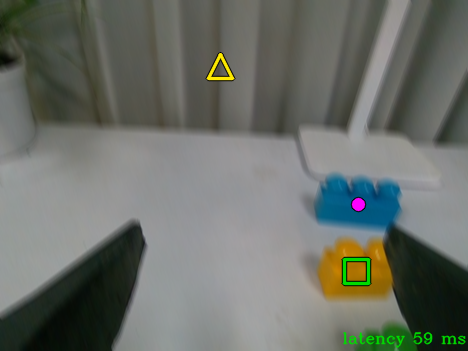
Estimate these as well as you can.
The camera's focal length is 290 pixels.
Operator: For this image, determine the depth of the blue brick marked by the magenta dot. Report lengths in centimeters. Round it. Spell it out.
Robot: Thirty-seven centimetres.
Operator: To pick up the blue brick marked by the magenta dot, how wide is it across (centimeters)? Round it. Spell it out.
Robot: Six centimetres.
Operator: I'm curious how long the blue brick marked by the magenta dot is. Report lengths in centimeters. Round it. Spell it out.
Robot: Ten centimetres.
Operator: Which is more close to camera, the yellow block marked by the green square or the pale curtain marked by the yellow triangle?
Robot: The yellow block.
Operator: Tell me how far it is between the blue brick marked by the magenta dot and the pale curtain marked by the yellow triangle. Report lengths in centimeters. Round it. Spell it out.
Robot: Forty centimetres.
